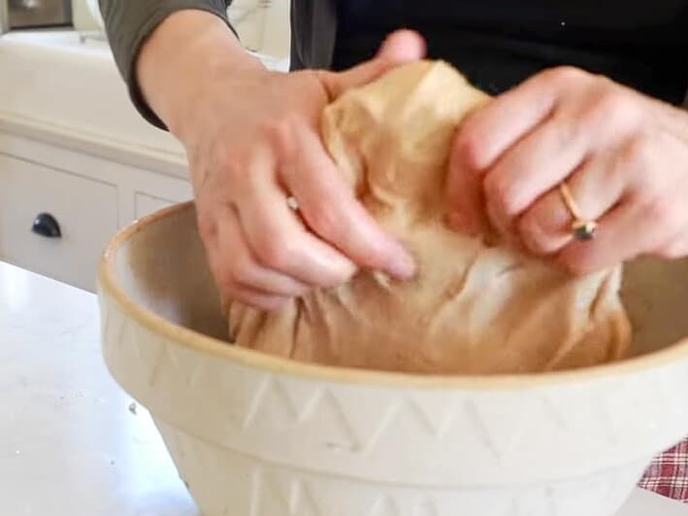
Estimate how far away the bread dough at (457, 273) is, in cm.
41.1
